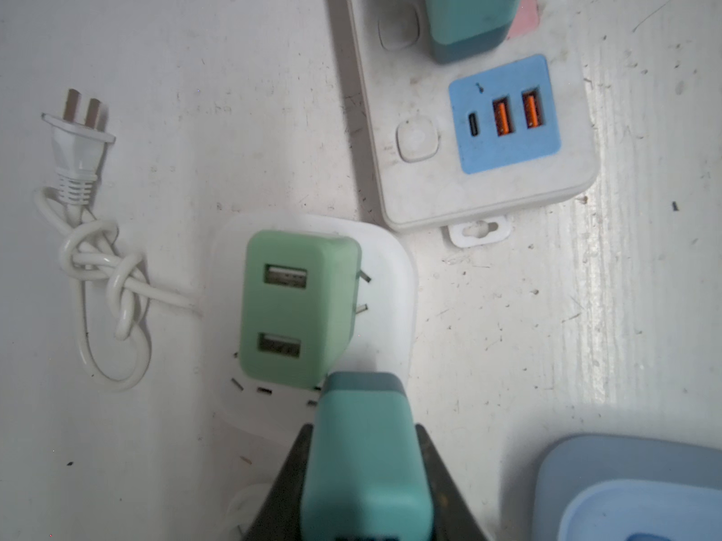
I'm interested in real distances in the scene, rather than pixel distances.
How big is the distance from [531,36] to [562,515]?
16.3 centimetres

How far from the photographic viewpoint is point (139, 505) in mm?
202

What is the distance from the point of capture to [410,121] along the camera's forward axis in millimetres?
117

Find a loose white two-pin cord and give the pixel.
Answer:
(79, 145)

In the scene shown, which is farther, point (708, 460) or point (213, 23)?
point (213, 23)

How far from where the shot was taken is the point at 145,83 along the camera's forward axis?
0.602 ft

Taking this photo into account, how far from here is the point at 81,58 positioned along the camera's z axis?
194mm

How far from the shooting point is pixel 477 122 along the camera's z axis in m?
0.114

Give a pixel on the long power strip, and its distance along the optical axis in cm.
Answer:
(423, 187), 11.9 cm

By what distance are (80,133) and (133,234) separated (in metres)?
0.056

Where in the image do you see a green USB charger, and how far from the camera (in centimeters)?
[297, 309], 8.5 centimeters

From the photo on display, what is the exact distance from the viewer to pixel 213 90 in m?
0.172

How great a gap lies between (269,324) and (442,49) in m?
0.104

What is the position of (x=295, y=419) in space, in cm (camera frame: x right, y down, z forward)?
(-3.0, 6.4, 14.1)

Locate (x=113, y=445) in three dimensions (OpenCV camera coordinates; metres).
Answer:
(-0.164, 0.108, 0.204)

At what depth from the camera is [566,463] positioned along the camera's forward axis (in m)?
0.125

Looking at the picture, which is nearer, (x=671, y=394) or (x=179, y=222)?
(x=671, y=394)

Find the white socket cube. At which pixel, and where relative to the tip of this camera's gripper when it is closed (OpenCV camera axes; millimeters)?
[390,290], offset (12, -41, 30)

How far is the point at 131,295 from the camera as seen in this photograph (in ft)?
0.619

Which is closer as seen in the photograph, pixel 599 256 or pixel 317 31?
pixel 599 256

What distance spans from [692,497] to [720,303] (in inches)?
2.76
